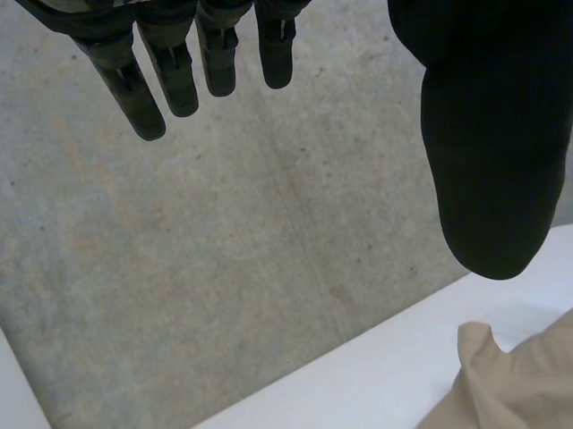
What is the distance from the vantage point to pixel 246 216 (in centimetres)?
72.6

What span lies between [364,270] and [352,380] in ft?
0.78

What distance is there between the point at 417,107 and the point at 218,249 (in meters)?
0.56

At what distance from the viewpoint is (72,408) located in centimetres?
64.3

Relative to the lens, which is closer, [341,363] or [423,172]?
[341,363]

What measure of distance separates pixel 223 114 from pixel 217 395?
57.2 cm

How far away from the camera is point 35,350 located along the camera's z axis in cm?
63.1

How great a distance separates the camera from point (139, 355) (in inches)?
26.45

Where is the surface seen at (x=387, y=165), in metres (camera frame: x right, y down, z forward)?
(0.229, -0.119, 0.806)

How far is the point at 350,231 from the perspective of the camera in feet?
2.56

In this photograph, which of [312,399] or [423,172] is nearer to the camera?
[312,399]

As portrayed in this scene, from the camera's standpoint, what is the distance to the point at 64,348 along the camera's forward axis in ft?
2.10

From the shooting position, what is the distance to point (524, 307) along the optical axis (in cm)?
68.6

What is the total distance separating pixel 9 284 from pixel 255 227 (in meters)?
0.46

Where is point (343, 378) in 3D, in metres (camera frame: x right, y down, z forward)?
(0.105, 0.304, 0.659)

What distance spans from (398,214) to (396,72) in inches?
13.09

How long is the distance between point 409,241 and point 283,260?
0.30m

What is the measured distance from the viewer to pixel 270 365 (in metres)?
0.73

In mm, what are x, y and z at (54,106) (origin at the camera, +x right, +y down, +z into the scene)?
(-433, -206, 647)

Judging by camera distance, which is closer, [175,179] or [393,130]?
[175,179]

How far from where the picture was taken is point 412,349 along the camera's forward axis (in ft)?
2.24
